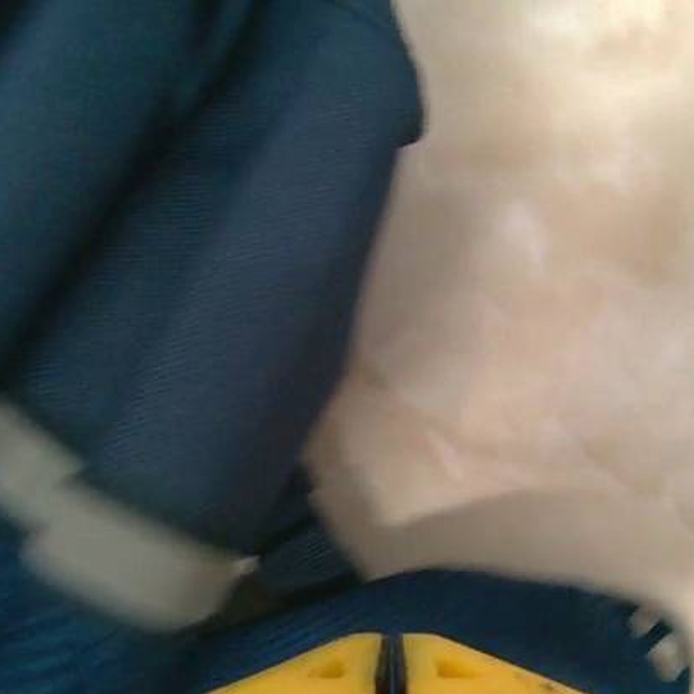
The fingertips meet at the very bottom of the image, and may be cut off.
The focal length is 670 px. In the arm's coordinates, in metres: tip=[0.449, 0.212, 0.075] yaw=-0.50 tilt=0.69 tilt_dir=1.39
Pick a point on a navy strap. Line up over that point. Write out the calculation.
Navy strap: at (526, 613)
Going straight down, the gripper lands at: (445, 631)
Error right in the image ~ 0.016 m
Error up in the image ~ 0.003 m
Image right, in the arm's axes = (cos(yaw), sin(yaw)) = (cos(-0.50), sin(-0.50)) = (0.878, -0.479)
Image up, in the arm's axes = (-sin(yaw), cos(yaw)) = (0.479, 0.878)
Move = error right * image right + error up * image up = 0.016 * (0.878, -0.479) + 0.003 * (0.479, 0.878) = (0.015, -0.005) m
Goal = tip + move = (0.449, 0.212) + (0.015, -0.005) = (0.464, 0.207) m
Distance to move = sqrt(0.015**2 + (-0.005)**2) = 0.016 m
Lined up before the move (within 0.02 m)? 0.016 < 0.02, so yes
